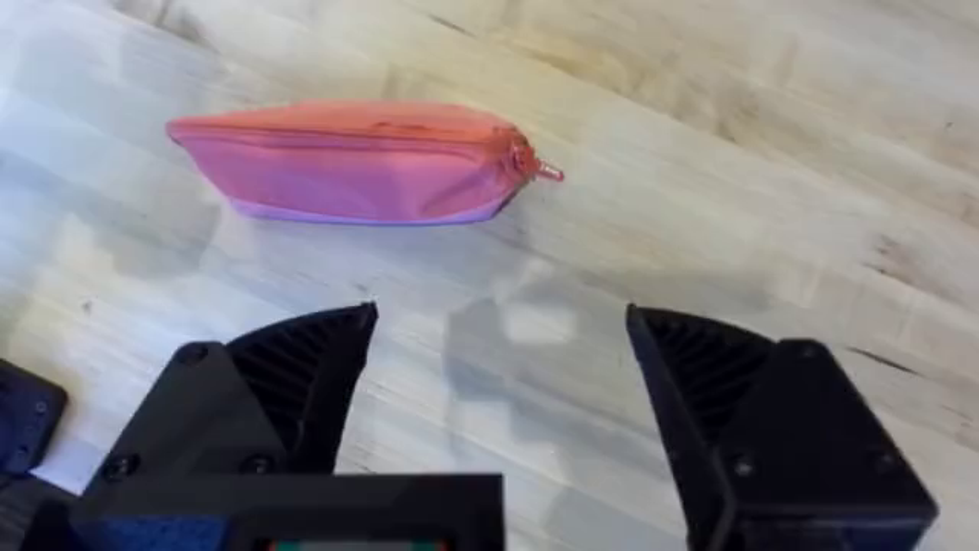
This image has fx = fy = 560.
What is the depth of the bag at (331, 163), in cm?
37.8
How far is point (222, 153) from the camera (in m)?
0.349
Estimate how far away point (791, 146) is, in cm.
41.3
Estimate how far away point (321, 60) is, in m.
0.430
